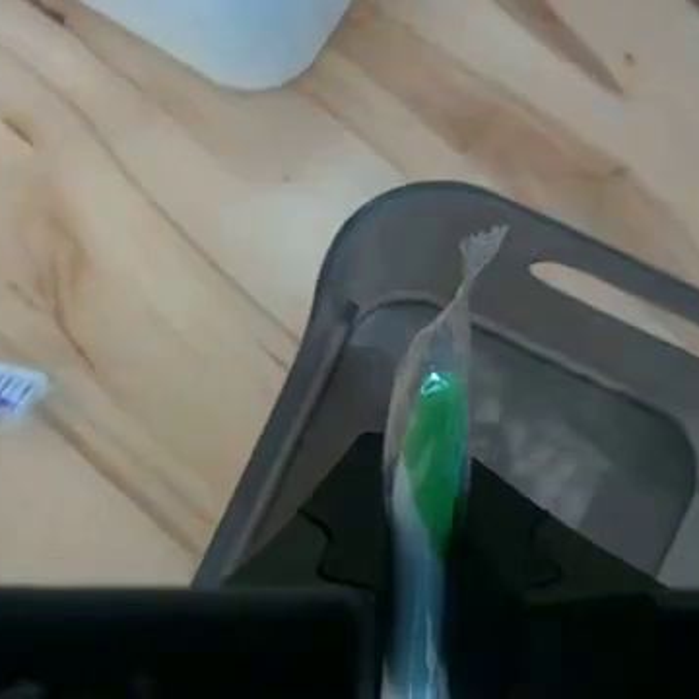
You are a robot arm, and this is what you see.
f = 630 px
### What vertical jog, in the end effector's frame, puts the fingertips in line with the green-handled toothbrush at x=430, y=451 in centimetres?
up 1.2 cm

